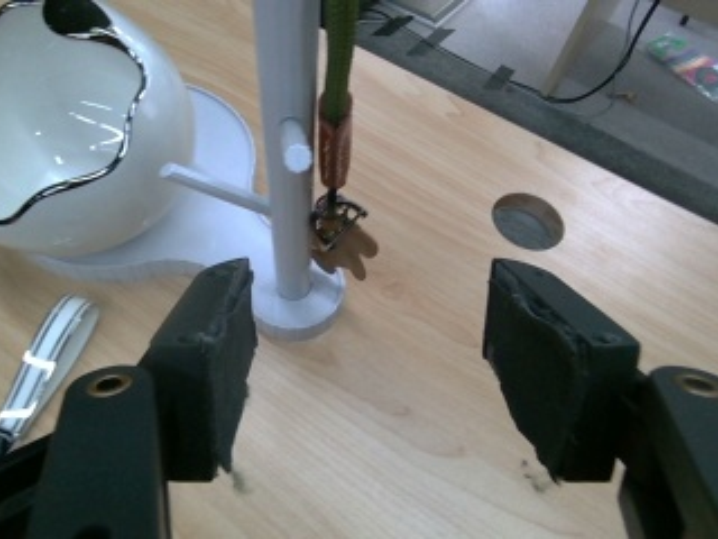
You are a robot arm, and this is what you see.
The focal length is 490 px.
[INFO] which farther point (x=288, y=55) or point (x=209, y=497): point (x=209, y=497)
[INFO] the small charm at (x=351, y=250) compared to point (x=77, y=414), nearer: point (x=77, y=414)
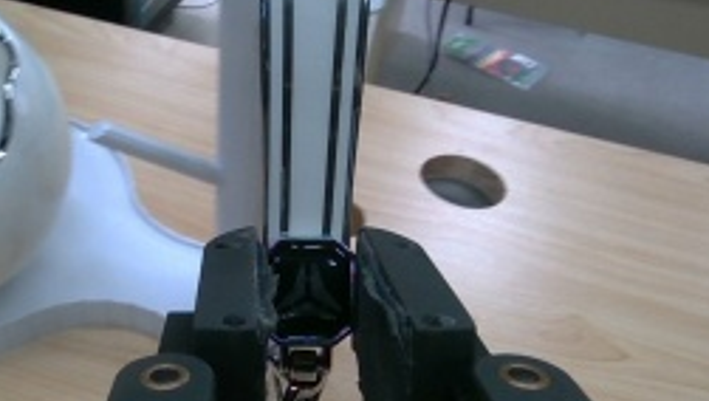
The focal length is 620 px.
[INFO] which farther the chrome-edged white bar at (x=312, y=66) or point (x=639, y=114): point (x=639, y=114)
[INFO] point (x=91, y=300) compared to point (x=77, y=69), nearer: point (x=91, y=300)
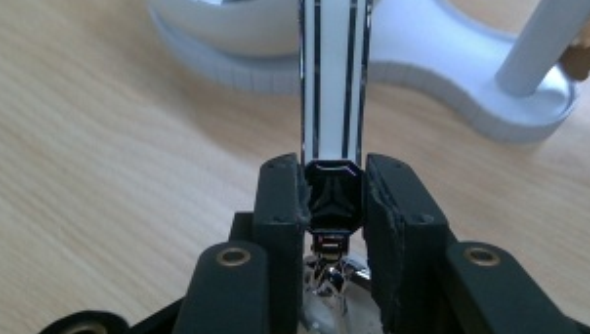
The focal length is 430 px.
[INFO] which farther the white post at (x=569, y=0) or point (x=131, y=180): point (x=131, y=180)
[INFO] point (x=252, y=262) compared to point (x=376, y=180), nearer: point (x=252, y=262)
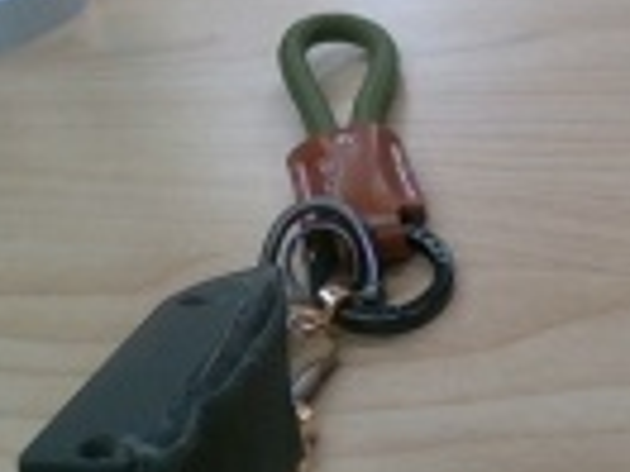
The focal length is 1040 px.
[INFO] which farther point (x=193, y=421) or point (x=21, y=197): point (x=21, y=197)
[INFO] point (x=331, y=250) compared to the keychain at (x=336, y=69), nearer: point (x=331, y=250)
